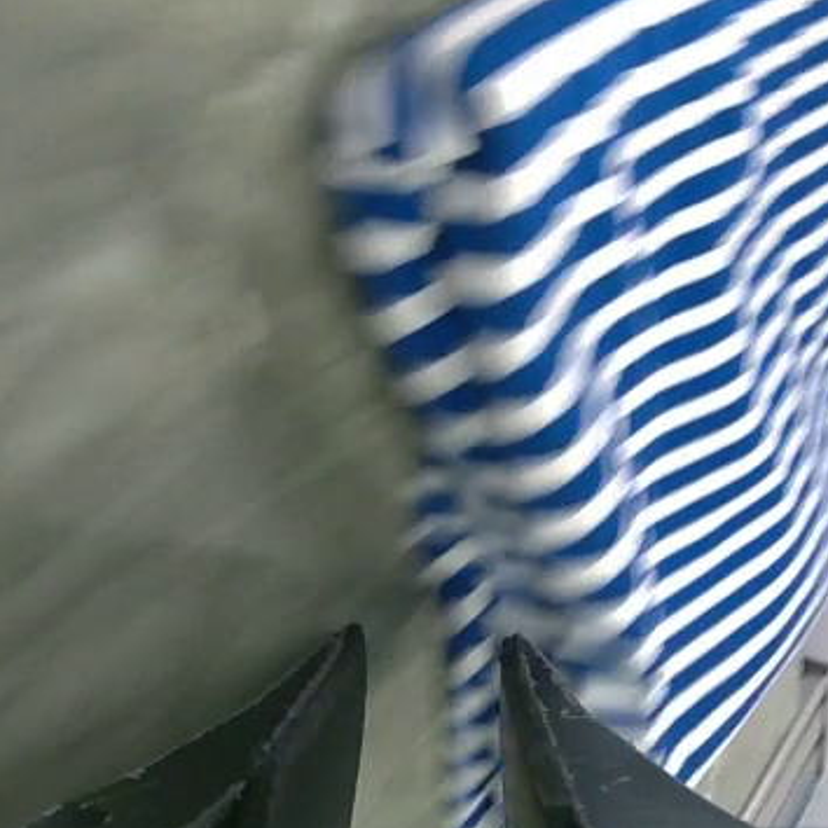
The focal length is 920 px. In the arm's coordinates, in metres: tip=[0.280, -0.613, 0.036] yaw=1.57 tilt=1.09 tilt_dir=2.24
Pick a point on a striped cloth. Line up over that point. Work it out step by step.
Striped cloth: pixel (604, 183)
Where the gripper would land: (376, 639)
Gap right in the picture ~ 0.013 m
Gap up in the picture ~ 0.072 m
Picture right, in the arm's axes = (cos(yaw), sin(yaw)) = (cos(1.57), sin(1.57)) = (0.001, 1.000)
Picture up, in the arm's axes = (-sin(yaw), cos(yaw)) = (-1.000, 0.001)
Move = gap right * picture right + gap up * picture up = 0.013 * (0.001, 1.000) + 0.072 * (-1.000, 0.001) = (-0.072, 0.013) m
Goal = tip + move = (0.280, -0.613) + (-0.072, 0.013) = (0.208, -0.600) m
Length of the move = sqrt((-0.072)**2 + 0.013**2) = 0.073 m
Lined up to begin with (within 0.02 m)? 0.073 >= 0.02, so no
